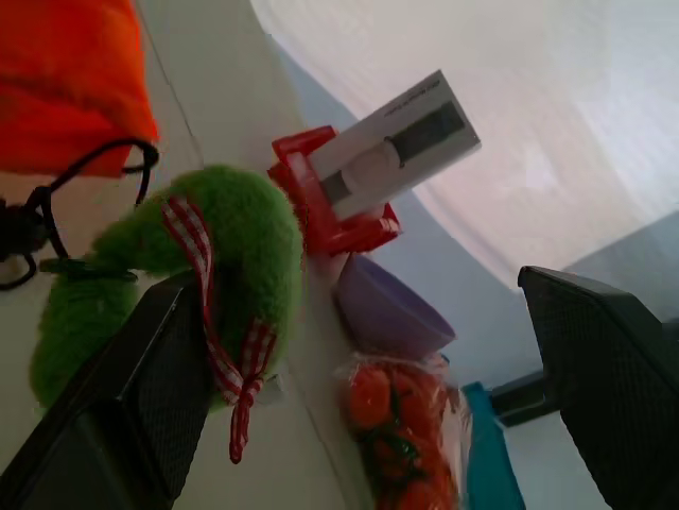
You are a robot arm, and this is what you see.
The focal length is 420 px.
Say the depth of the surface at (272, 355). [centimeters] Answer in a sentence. From the lens, the surface at (272, 355) is about 8.8 cm away.
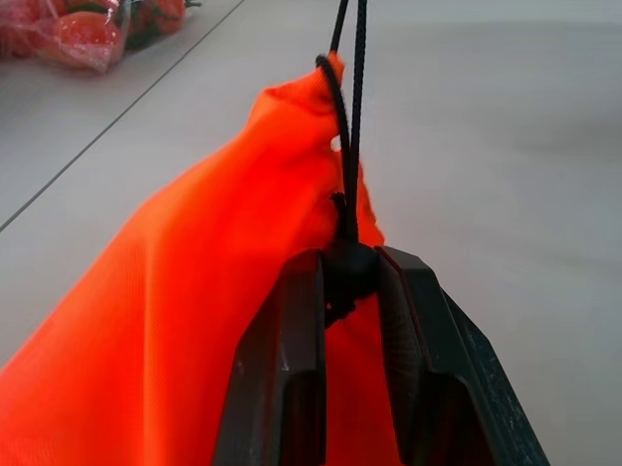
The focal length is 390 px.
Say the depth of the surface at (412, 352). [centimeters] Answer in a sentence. From the lens, the surface at (412, 352) is about 6.5 cm away.
